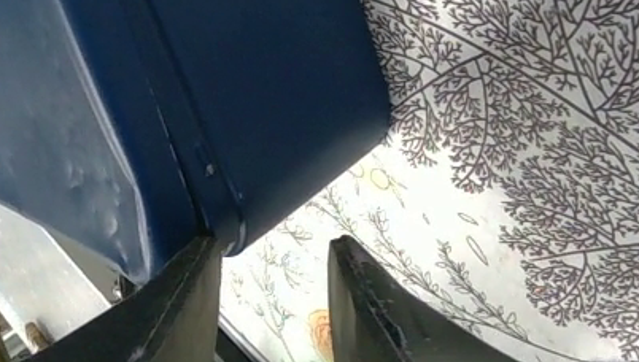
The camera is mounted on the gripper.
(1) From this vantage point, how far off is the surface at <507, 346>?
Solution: Approximately 19.5 cm
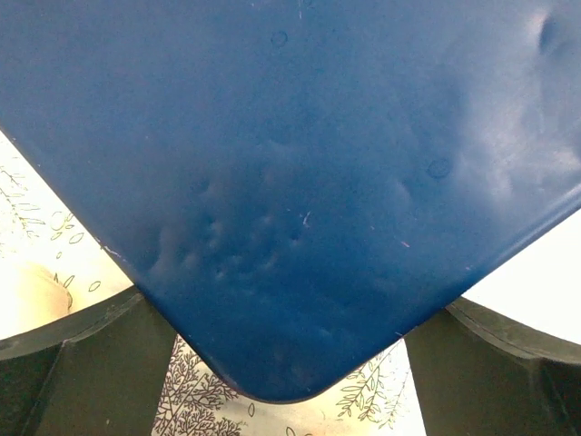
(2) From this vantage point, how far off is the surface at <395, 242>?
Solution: Approximately 9.4 cm
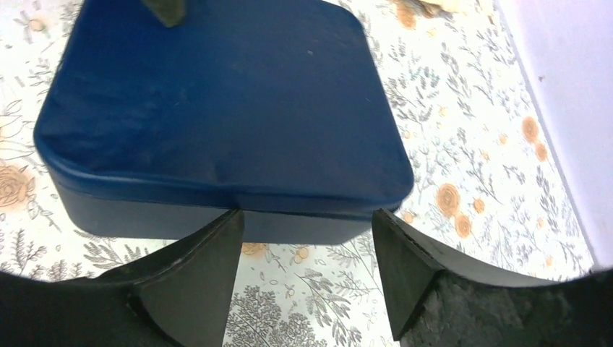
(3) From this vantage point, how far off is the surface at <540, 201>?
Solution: Approximately 45.0 cm
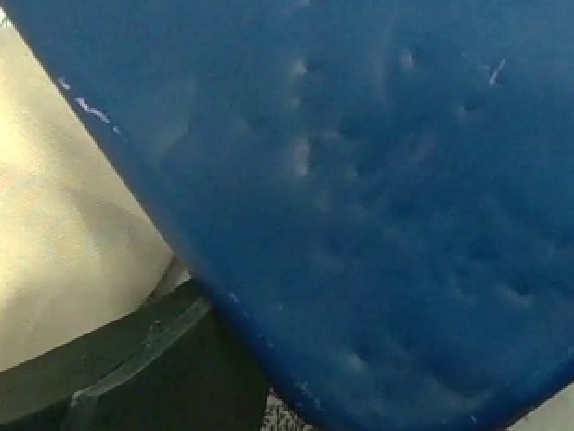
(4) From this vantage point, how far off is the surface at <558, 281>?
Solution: Approximately 9.2 cm
